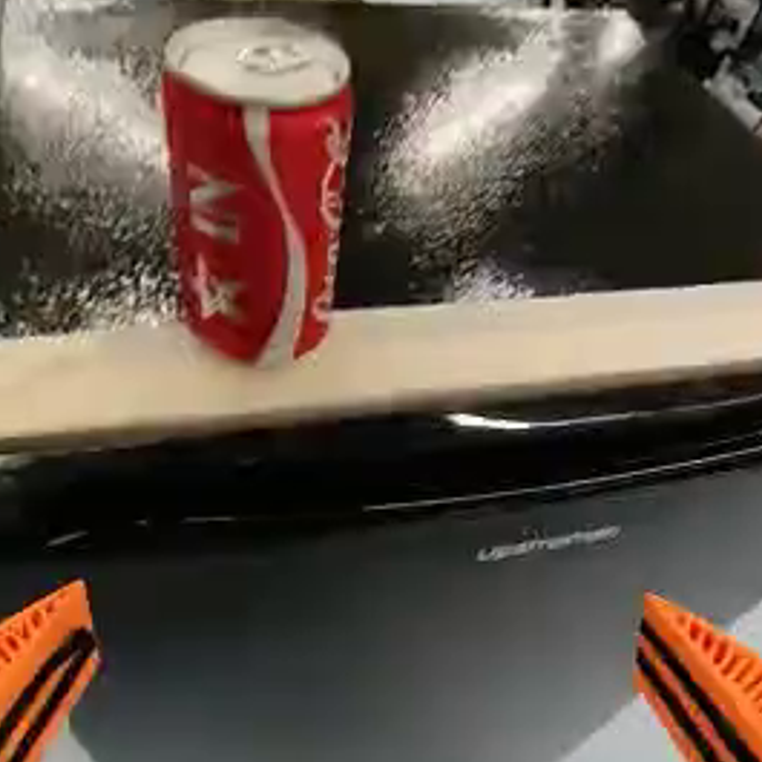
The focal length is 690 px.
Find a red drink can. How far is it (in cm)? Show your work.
Location: (254, 202)
Endpoints: (255, 21), (255, 363)
Apparent span = 363 - 21 = 342 px
Real span ≈ 11.4 cm
Distance = focal length × real span / apparent span = 690 × 11.4 / 342 = 23.0 cm
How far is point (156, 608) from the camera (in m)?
0.285
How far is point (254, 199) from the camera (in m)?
0.213
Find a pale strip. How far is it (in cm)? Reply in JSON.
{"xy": [576, 355], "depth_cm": 29.7}
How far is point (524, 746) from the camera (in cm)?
68.2
